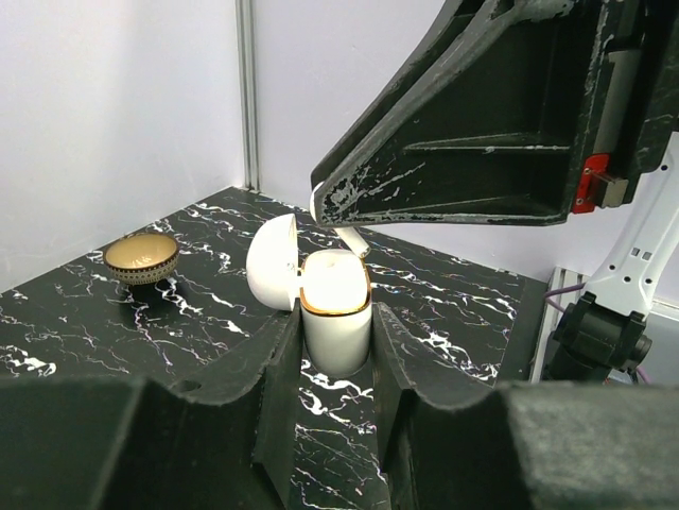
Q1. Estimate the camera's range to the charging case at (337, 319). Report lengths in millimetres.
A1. 122

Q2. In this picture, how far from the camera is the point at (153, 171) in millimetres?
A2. 807

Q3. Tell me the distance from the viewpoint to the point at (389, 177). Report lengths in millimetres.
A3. 134

